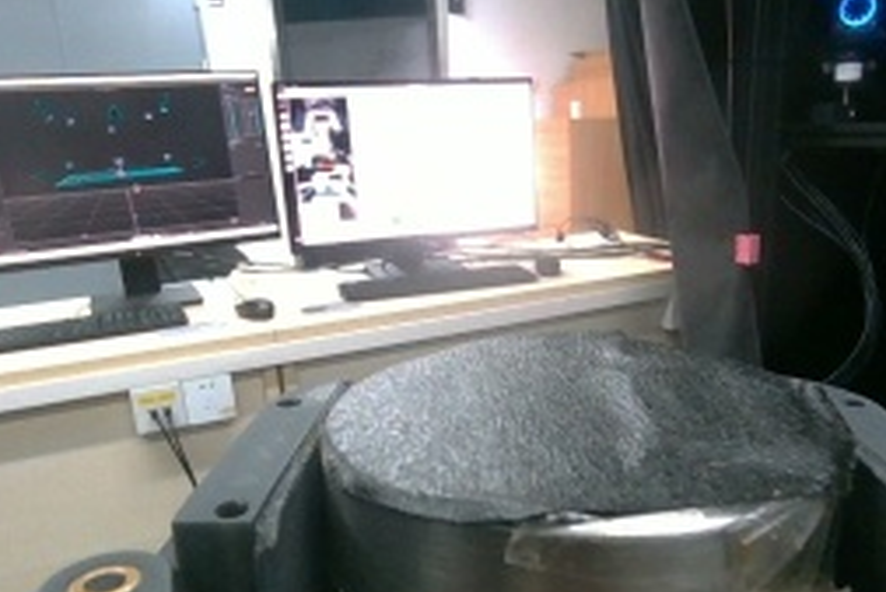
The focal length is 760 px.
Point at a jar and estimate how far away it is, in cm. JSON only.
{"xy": [586, 481], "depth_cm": 7.3}
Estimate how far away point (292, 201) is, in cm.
164.5
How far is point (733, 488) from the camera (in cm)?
7.2
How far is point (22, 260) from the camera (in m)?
1.493
